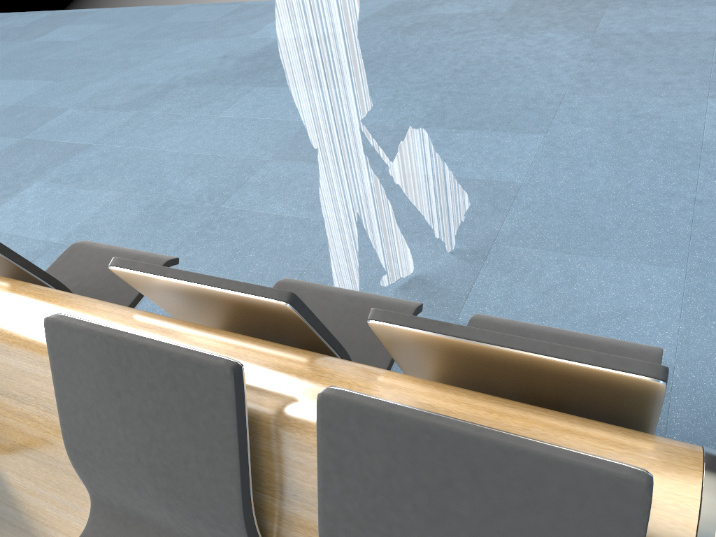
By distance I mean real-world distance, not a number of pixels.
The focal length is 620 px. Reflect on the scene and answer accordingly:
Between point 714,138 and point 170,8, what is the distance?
594 cm

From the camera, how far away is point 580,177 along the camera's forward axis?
9.60 ft

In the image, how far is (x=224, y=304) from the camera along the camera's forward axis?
4.36 feet

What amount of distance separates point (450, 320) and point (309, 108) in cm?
94

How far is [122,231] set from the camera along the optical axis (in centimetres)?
326

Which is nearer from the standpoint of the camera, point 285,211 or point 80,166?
point 285,211

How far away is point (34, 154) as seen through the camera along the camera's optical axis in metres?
4.29

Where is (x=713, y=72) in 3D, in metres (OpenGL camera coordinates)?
(2.02, 1.12, -3.53)

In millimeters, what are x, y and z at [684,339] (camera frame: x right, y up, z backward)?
(1091, -237, -2074)

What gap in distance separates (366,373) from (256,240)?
1.93 metres

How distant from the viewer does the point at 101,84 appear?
5.24 m

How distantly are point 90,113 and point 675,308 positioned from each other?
168 inches

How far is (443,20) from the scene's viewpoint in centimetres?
502

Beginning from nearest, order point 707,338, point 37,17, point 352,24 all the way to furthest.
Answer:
point 352,24 → point 707,338 → point 37,17

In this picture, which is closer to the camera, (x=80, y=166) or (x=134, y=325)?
(x=134, y=325)

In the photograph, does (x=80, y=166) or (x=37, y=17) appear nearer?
(x=80, y=166)

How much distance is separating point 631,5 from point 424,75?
1.72 metres

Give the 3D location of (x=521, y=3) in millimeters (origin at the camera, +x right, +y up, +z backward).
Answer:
(1324, 2152, -5030)

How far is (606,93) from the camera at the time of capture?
3549 millimetres

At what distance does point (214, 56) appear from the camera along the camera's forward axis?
5308mm

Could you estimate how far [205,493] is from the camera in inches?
46.5

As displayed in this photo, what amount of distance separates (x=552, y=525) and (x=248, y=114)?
3.77 metres

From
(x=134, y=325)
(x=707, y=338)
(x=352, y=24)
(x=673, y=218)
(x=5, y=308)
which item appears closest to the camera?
(x=134, y=325)
